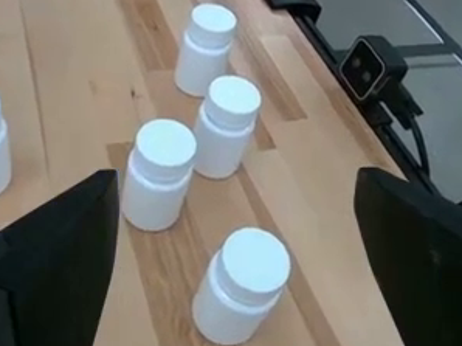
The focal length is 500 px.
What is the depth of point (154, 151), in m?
0.289
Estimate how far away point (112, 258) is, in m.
0.098
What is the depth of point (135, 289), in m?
0.302
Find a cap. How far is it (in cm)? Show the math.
Pixel: (253, 261)
Opposite edges: (242, 301), (265, 231)
Apparent size = sqrt((265 - 242)^2 + (301 - 231)^2) = 74 px
True size ≈ 3.7 cm
Distance from the camera = focal length * true size / apparent size = 500 * 3.7 / 74 = 25.0 cm
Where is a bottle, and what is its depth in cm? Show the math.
Pixel: (160, 159)
Opposite edges: (128, 169), (190, 181)
Apparent size = sqrt((190 - 128)^2 + (181 - 169)^2) = 63 px
True size ≈ 3.8 cm
Distance from the camera = focal length * true size / apparent size = 500 * 3.8 / 63 = 30.2 cm
